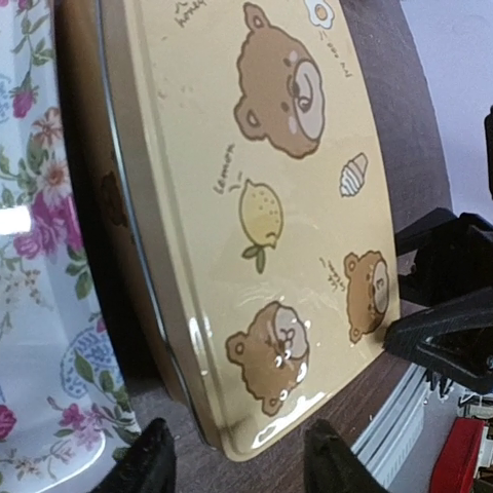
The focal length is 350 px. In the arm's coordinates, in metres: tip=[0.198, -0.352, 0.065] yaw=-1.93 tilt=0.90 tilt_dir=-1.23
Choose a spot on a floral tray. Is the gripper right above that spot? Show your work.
Floral tray: at (13, 400)
Going straight down, the gripper lands at: (222, 428)
Error right in the image ≈ -0.056 m
Error up in the image ≈ 0.005 m
Image right, in the arm's axes = (cos(yaw), sin(yaw)) = (cos(-1.93), sin(-1.93)) = (-0.352, -0.936)
Image up, in the arm's axes = (-sin(yaw), cos(yaw)) = (0.936, -0.352)
Move = error right · image right + error up · image up = -0.056 · (-0.352, -0.936) + 0.005 · (0.936, -0.352) = (0.024, 0.051) m
New position = tip + move = (0.198, -0.352) + (0.024, 0.051) = (0.222, -0.301) m
Distance to move = √(0.024² + 0.051²) = 0.056 m
Lined up (within 0.02 m)? 0.056 ≥ 0.02, so no
